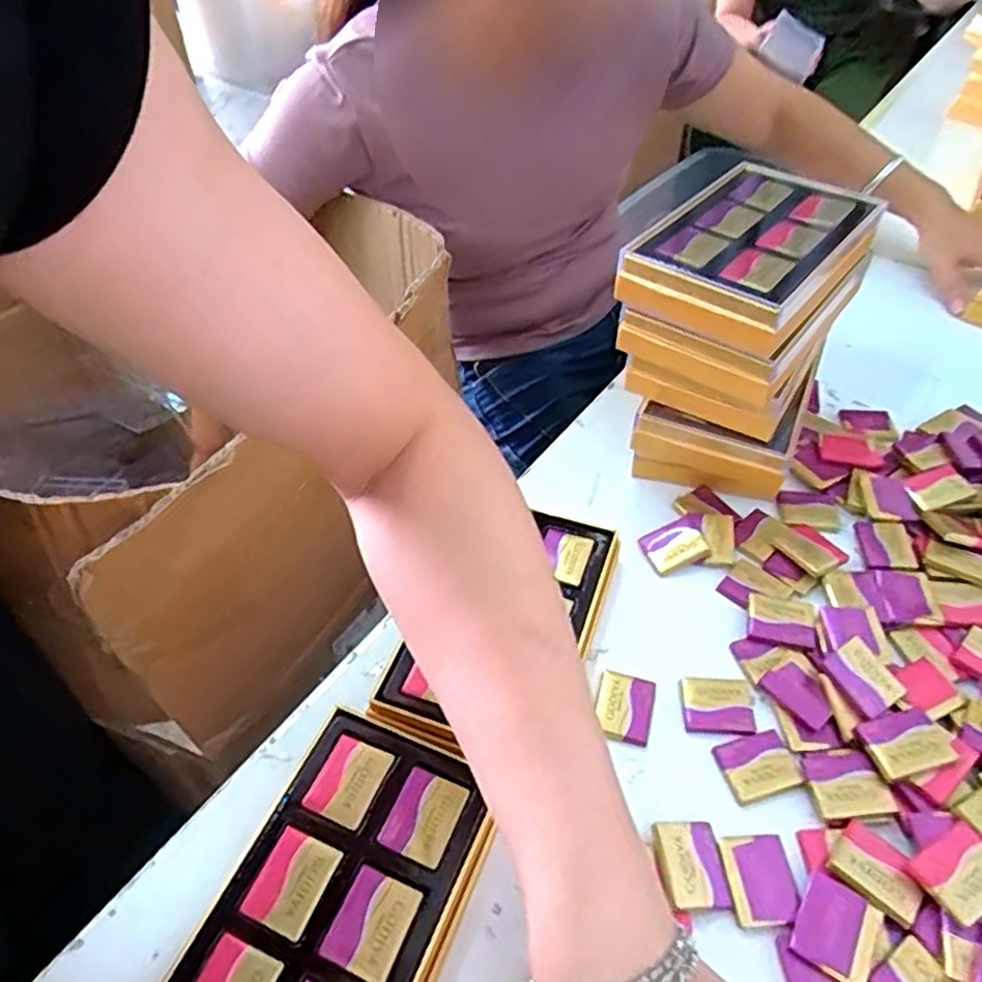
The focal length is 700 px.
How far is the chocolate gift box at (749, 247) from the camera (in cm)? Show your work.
Edge pixels: (615, 297), (882, 208)
Physical size ≈ 18.0 cm
Size in the image = sqrt((882 - 615)^2 + (297 - 208)^2) = 281 px
Distance from the camera = focal length * physical size / size in the image = 700 * 18.0 / 281 = 44.8 cm
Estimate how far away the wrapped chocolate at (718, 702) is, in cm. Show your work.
Edge pixels: (681, 706), (753, 706)
Physical size ≈ 4.2 cm
Size in the image = 753 - 681 = 72 px
Distance from the camera = focal length * physical size / size in the image = 700 * 4.2 / 72 = 40.8 cm
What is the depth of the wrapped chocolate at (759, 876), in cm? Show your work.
Edge pixels: (751, 835), (772, 928)
Physical size ≈ 4.6 cm
Size in the image = sqrt((772 - 751)^2 + (928 - 835)^2) = 95 px
Distance from the camera = focal length * physical size / size in the image = 700 * 4.6 / 95 = 33.9 cm
